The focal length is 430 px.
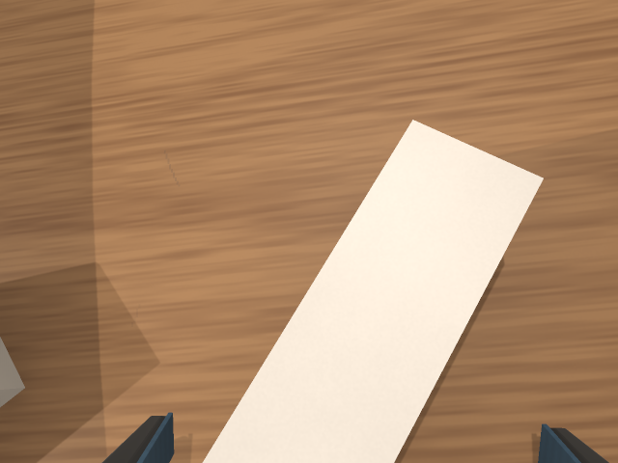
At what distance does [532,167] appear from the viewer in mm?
132

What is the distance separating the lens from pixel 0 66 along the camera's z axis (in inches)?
6.83

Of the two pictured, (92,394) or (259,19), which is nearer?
(92,394)

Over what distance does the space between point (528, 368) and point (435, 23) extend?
0.118 metres

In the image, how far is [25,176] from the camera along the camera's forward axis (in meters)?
0.156

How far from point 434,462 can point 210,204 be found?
10.1cm

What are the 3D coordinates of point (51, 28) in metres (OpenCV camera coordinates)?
(-0.106, -0.084, 0.176)

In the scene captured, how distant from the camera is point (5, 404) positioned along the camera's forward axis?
5.21 inches

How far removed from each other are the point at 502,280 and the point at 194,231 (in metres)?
0.097

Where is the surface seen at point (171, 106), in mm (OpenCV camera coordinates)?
(-51, -46, 156)

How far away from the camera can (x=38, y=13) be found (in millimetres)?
179

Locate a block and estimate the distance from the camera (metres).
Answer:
[382,309], 0.092 metres

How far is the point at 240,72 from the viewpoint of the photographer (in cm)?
15.7

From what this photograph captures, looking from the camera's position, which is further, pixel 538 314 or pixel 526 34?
pixel 526 34

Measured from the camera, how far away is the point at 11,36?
0.582 feet

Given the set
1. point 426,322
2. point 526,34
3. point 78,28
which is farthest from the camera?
point 78,28

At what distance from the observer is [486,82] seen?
0.142m

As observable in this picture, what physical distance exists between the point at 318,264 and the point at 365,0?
0.102m
